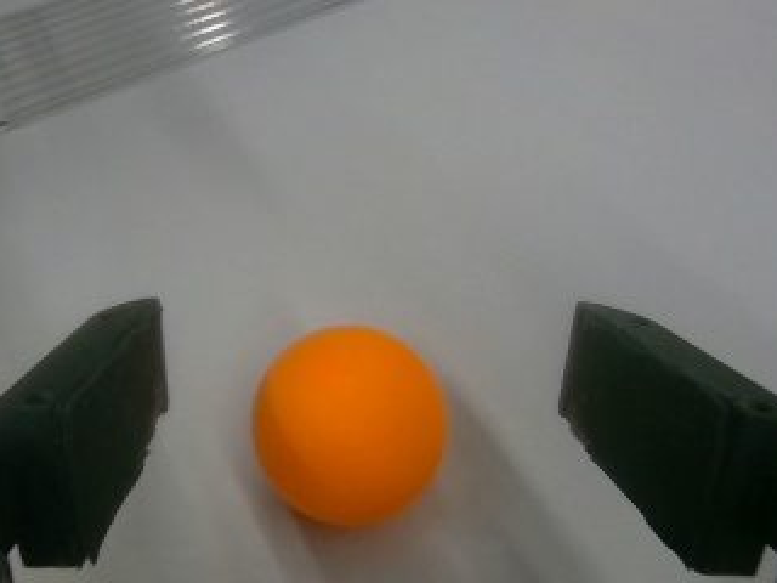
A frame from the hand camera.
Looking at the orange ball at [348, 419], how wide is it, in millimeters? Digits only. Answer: 38
